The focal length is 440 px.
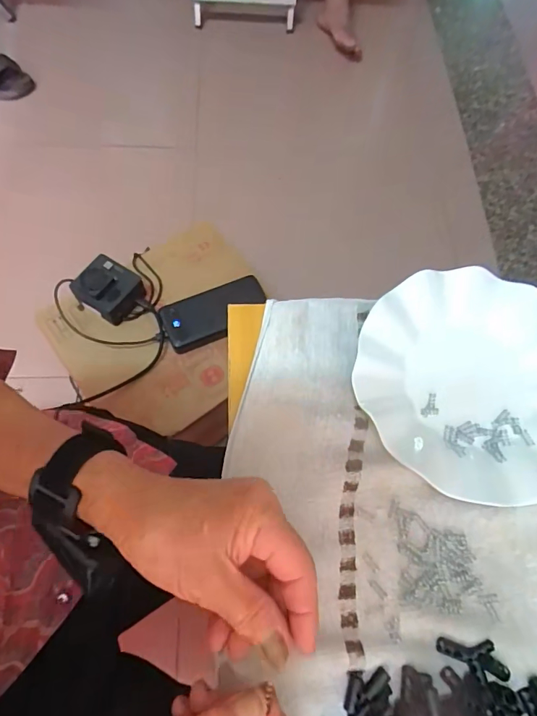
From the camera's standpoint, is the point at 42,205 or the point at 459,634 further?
the point at 42,205

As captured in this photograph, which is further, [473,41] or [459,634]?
[473,41]

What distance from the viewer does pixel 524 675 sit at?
28.0 cm

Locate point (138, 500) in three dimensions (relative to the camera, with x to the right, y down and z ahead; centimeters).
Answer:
(-7.0, 7.7, 23.7)

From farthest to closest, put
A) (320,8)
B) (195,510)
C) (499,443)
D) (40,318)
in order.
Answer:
(320,8)
(40,318)
(499,443)
(195,510)

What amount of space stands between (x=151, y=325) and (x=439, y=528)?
19.49 inches

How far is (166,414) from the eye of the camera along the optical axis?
613 mm

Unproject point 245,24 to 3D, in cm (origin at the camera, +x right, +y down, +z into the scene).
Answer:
(-6.8, -98.7, 130.7)

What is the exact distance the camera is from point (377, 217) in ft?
5.368

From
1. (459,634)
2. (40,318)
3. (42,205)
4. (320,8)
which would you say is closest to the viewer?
(459,634)

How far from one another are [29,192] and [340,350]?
1.517m

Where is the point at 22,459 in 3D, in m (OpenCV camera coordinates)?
(-0.146, 0.060, 0.262)

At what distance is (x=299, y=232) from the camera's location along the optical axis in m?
1.797

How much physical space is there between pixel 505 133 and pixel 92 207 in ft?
4.275

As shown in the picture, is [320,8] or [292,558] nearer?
[292,558]

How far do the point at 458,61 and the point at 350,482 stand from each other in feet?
4.774

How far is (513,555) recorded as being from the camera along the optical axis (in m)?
0.306

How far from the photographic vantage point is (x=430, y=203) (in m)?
1.480

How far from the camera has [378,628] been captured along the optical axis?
287mm

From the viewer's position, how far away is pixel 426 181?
55.83 inches

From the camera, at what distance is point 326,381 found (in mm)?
345

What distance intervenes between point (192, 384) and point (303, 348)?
303mm

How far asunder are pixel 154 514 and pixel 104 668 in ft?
1.007
